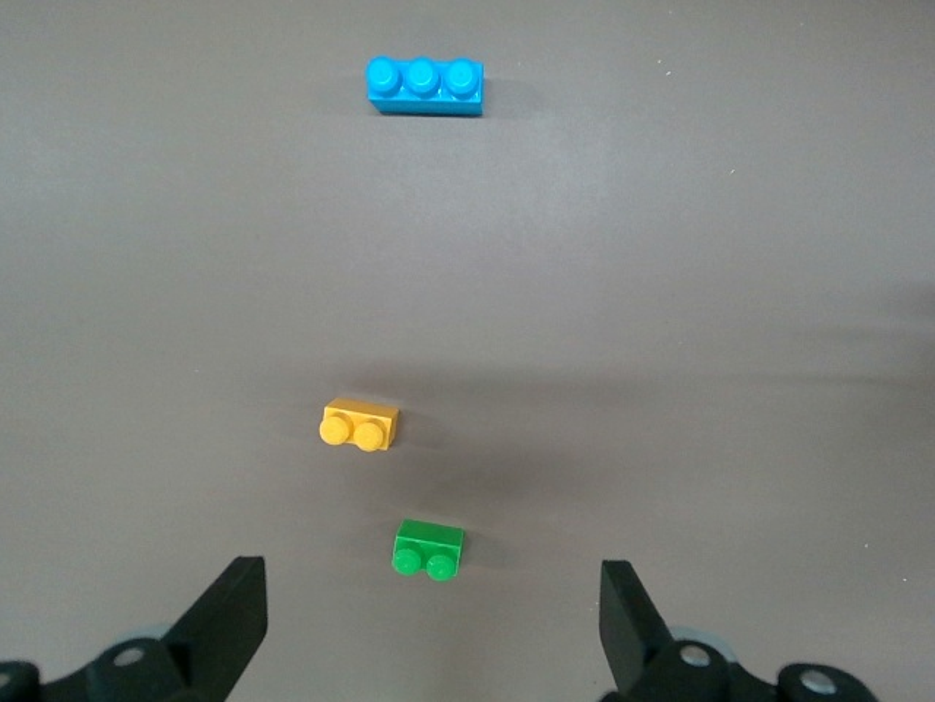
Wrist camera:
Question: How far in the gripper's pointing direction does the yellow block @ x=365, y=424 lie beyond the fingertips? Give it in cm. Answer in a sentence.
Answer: The forward distance from the fingertips along the approach axis to the yellow block @ x=365, y=424 is 33.6 cm.

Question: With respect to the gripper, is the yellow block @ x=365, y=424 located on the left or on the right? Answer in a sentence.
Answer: For alignment with the yellow block @ x=365, y=424, the direction of travel is left.

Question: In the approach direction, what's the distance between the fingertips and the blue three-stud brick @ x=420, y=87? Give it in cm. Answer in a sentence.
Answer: The forward offset of the blue three-stud brick @ x=420, y=87 from the gripper's fingertips along the gripper's axis is 31.2 cm.

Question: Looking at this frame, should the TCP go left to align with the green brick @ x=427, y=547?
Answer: yes

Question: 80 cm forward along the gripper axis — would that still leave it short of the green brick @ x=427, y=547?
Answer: no

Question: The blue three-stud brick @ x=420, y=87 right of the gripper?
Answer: no

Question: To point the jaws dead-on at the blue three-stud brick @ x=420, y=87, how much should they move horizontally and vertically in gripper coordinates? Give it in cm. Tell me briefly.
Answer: You'd move 3.2 cm left and 25.3 cm up.

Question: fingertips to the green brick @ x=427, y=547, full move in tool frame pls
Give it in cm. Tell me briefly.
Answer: You'd move 3.2 cm left, 14.7 cm down and 35.3 cm forward.

